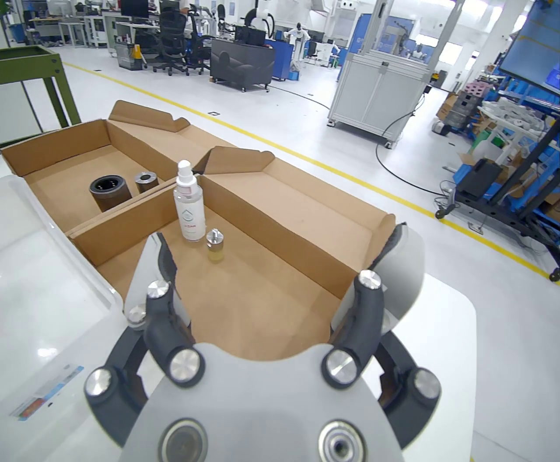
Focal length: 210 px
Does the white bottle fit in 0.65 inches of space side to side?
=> No.
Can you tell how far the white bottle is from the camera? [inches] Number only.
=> 11.5
